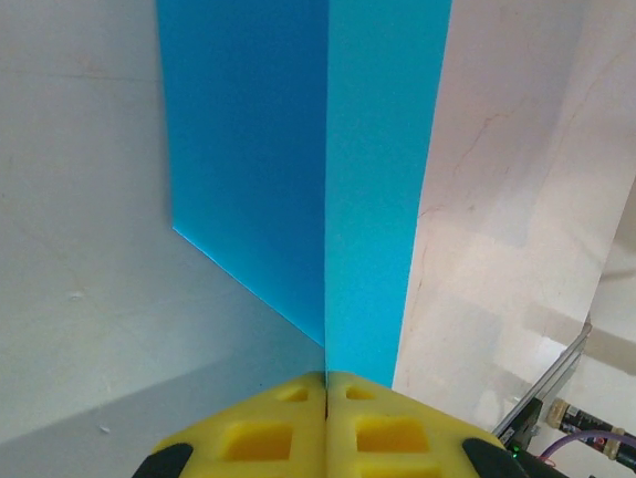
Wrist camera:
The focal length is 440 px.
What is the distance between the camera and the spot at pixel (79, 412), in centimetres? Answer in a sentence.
The camera sees the spot at pixel (79, 412) at a depth of 9.6 centimetres.
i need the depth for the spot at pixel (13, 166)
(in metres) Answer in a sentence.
The spot at pixel (13, 166) lies at roughly 0.072 metres from the camera.
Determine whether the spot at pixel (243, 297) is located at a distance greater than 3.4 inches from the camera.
Yes
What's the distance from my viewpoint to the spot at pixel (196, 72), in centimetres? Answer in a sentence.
From where the picture was taken, the spot at pixel (196, 72) is about 7.9 centimetres away.
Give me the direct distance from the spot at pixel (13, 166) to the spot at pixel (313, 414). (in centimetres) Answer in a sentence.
The spot at pixel (13, 166) and the spot at pixel (313, 414) sit about 6.5 centimetres from each other.
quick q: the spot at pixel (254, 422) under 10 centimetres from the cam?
Yes
